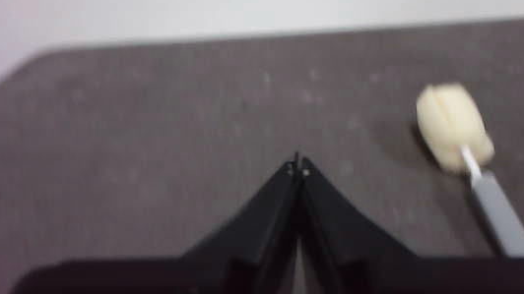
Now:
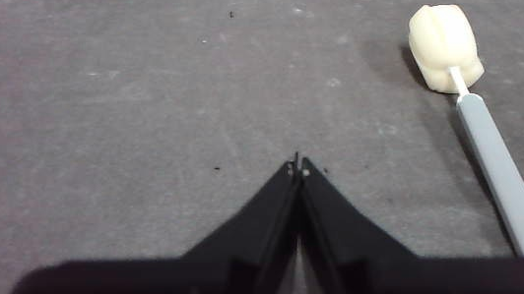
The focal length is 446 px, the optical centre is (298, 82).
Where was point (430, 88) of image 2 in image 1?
[444, 168]
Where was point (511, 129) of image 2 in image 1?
out of view
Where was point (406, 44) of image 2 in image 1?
[415, 125]
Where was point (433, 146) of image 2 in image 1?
[452, 230]
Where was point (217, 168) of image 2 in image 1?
hidden
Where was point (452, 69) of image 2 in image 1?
[462, 148]
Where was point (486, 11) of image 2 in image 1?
[491, 85]
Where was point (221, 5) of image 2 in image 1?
[234, 97]
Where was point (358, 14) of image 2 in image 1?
[366, 96]
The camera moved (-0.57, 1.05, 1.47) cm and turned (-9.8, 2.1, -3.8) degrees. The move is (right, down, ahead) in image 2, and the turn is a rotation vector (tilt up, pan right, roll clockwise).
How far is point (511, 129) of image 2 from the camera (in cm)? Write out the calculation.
Same point in image 1: out of view, so can't triangulate
Depth by eye ≈ 34.8 cm
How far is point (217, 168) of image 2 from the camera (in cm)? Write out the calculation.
Same point in image 1: hidden, so can't triangulate
Depth by eye ≈ 29.8 cm
